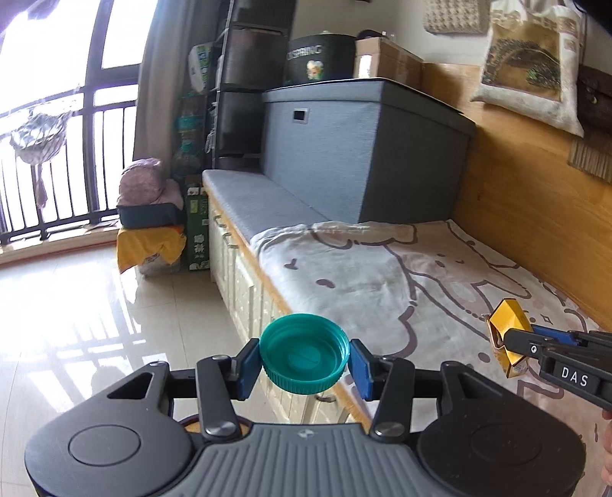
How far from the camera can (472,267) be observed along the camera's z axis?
0.583m

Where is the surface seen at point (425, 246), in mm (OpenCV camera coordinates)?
(285, -80, 638)

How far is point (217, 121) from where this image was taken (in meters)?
1.013

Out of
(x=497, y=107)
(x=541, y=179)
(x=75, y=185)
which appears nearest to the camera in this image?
(x=541, y=179)

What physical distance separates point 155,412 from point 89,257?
189.2 centimetres

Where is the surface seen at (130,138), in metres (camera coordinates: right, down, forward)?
(-1.069, -0.857, 1.347)

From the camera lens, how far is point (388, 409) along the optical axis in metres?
0.069

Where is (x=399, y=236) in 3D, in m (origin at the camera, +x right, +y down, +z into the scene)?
(0.223, -0.102, 0.647)

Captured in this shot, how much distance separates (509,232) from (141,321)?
4.433ft

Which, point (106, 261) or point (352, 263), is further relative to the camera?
point (106, 261)

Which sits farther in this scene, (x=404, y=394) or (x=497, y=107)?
(x=497, y=107)

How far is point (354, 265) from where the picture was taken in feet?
1.626

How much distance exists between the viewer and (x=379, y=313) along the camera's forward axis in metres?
0.389

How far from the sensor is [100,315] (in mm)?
1033

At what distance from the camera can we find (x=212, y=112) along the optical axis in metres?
1.174

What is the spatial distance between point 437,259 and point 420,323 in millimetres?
253

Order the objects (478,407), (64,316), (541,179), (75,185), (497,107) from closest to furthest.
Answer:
(478,407) < (541,179) < (497,107) < (64,316) < (75,185)

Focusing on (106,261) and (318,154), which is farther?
(106,261)

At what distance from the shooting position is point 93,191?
1.414 meters

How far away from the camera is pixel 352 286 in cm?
43.8

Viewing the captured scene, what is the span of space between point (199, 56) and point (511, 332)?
1.687m

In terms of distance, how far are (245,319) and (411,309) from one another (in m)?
0.557

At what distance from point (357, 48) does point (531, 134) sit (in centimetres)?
58.7
